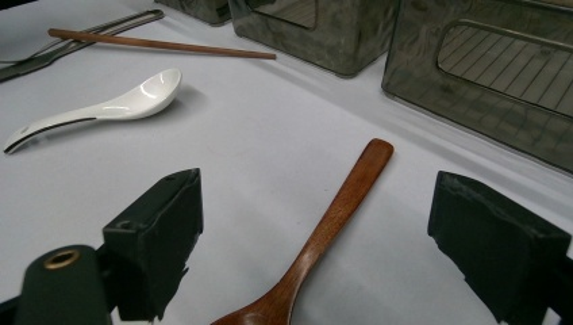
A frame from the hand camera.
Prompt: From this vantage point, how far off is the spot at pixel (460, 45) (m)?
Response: Approx. 0.184m.

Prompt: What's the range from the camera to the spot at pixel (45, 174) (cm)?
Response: Approx. 19.3cm.

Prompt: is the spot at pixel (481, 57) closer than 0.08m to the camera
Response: No.

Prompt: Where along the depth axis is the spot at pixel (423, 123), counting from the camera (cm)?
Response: Approx. 19.4cm.

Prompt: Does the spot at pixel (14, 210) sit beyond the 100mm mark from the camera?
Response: Yes.

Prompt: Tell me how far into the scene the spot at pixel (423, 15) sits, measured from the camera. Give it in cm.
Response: Approx. 16.6cm.

